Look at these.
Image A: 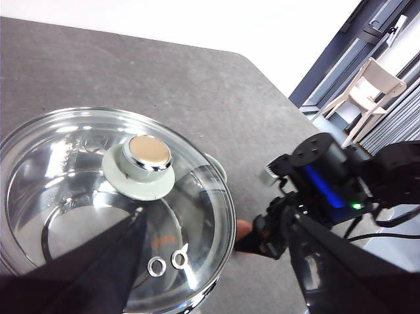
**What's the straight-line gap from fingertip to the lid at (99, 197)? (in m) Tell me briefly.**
approx 0.293 meters

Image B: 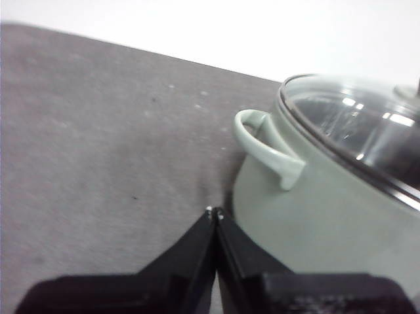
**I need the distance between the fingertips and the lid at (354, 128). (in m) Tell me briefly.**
Around 0.261 meters to the lid at (354, 128).

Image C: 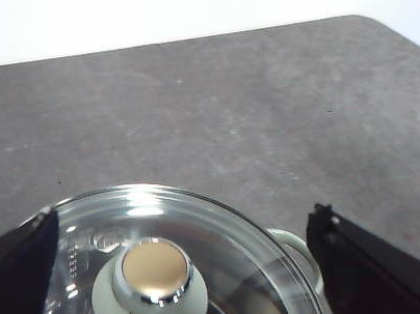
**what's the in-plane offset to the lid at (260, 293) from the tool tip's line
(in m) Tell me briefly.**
About 0.058 meters to the right and 0.174 meters down.

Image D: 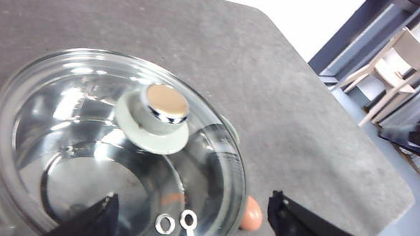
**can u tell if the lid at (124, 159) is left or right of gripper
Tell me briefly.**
left

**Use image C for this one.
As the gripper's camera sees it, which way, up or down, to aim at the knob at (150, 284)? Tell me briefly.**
I'd say down.

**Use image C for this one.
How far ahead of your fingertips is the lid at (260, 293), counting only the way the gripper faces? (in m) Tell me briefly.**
Around 0.180 meters forward.

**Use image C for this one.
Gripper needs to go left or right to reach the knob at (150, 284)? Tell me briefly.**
It's left for the knob at (150, 284).

